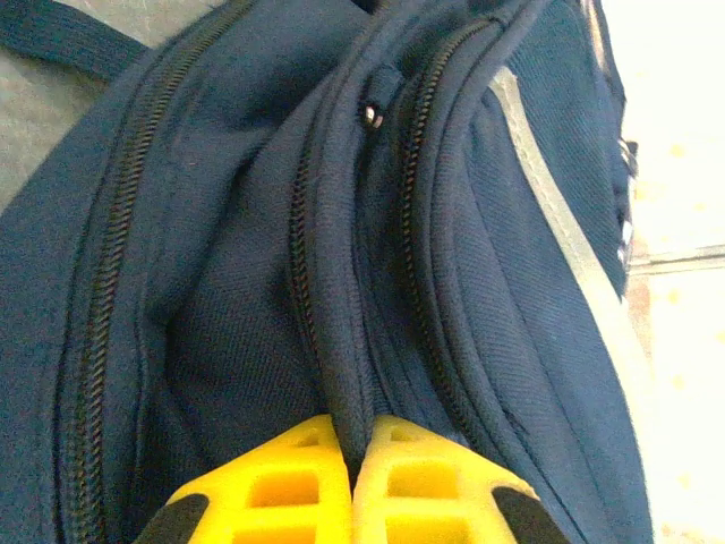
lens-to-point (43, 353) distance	84 mm
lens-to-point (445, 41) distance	92 mm
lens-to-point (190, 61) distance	96 mm
